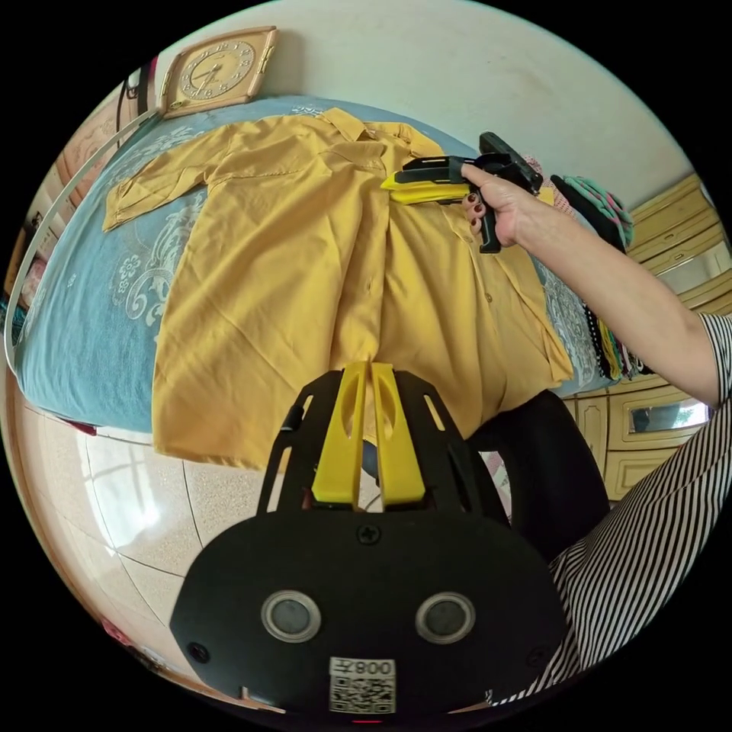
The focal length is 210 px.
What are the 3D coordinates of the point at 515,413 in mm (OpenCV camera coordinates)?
(275, 77, 342)

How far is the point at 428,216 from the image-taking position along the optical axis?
33.0 centimetres

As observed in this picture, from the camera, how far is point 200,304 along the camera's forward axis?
0.587ft

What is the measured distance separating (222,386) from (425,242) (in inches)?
13.80

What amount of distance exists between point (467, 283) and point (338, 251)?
0.709 ft

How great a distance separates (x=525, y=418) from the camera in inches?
13.01

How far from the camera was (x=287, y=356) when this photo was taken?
0.677 ft

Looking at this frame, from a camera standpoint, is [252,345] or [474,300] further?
[474,300]

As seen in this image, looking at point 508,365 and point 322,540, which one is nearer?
point 322,540

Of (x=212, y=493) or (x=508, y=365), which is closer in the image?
(x=508, y=365)

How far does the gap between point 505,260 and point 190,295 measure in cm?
53.7

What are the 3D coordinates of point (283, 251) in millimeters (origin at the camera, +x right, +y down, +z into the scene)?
(-100, -142, 217)

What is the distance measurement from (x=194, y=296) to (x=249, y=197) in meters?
0.171

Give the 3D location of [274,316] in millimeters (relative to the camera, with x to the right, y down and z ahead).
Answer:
(-97, -57, 204)

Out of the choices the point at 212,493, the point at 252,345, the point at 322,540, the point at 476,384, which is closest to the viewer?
the point at 322,540

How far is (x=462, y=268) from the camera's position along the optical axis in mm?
324

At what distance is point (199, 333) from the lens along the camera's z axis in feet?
0.571

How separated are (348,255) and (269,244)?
0.098 meters

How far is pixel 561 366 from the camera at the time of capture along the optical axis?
13.09 inches

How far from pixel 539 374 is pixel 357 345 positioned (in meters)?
0.356

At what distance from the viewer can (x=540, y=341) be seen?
350mm

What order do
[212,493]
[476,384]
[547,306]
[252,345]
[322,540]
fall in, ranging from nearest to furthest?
[322,540]
[252,345]
[476,384]
[547,306]
[212,493]

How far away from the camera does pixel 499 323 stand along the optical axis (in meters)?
0.330
